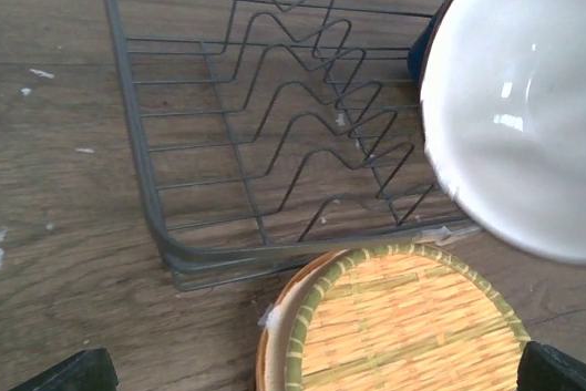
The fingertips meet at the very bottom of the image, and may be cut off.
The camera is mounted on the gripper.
Estimate the distance from the camera to the woven plate seen at <409, 367>. [cm]
Looks like 26.9 centimeters.
How far left/right must the TCP travel to sit in line with the woven plate seen at <409, 367> in cm?
5.9 centimeters to the right, roughly.
how far is the cream plate seen at <267, 378> in front of gripper along the direction its pointing
[cm]
The cream plate seen at <267, 378> is 10.1 centimeters ahead.
Would a move to the left bring the gripper in line with the cream plate seen at <267, 378>?
yes
